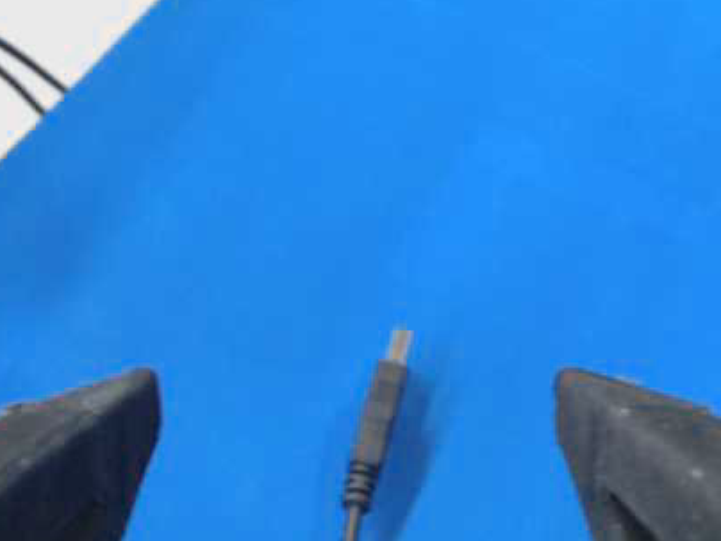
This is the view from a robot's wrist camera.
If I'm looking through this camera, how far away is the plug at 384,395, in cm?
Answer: about 26.1 cm
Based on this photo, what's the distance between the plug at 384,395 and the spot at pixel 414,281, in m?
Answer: about 0.046 m
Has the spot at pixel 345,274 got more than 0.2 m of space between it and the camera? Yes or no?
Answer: yes
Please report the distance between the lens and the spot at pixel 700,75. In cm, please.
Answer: about 35.9 cm
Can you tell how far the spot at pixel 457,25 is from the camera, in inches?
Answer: about 14.2 in
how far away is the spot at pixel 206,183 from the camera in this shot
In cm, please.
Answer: about 31.2 cm
